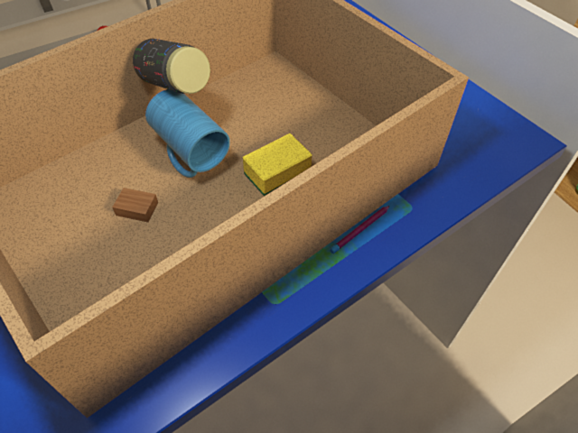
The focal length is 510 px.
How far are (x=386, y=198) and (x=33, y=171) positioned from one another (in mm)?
537

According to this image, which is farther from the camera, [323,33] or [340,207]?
[323,33]

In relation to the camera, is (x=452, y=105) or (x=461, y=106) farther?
(x=461, y=106)

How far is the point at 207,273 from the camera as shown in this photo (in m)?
0.546

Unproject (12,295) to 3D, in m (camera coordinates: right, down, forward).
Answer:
(-0.273, 0.078, 0.507)

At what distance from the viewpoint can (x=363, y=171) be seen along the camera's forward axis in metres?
0.642

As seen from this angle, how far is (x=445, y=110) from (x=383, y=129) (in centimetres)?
13.2

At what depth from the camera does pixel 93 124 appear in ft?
2.645

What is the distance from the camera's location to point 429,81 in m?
0.712

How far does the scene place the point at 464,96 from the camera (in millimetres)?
906

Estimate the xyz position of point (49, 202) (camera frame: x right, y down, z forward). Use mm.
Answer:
(-352, -21, 752)

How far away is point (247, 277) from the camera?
614 millimetres

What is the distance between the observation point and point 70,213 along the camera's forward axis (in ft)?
2.429

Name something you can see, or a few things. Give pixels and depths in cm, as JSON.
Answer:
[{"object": "block", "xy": [135, 205], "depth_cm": 72.5}, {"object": "mug", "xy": [186, 132], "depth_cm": 70.5}, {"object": "sponge", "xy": [276, 163], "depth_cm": 75.0}, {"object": "jar", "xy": [172, 65], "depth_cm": 67.6}]

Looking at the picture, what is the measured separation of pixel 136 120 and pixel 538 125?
2.278ft

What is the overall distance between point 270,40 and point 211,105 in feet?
0.586

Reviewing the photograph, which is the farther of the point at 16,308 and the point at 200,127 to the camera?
the point at 200,127

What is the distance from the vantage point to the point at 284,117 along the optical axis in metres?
0.865
